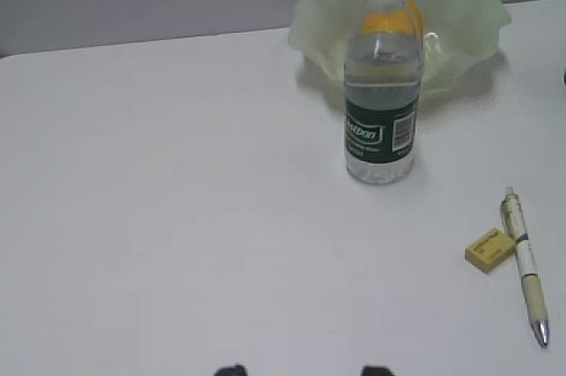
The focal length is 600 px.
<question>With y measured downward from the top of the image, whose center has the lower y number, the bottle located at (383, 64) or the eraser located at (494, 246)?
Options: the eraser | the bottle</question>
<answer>the bottle</answer>
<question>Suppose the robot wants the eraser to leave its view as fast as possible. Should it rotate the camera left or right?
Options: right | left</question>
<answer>left</answer>
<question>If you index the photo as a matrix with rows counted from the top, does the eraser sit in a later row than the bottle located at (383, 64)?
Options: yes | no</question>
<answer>yes</answer>
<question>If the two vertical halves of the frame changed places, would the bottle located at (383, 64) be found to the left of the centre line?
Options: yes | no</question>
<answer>yes</answer>
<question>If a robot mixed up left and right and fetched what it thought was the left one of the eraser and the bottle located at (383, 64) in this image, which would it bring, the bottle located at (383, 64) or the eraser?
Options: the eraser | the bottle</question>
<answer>the eraser</answer>
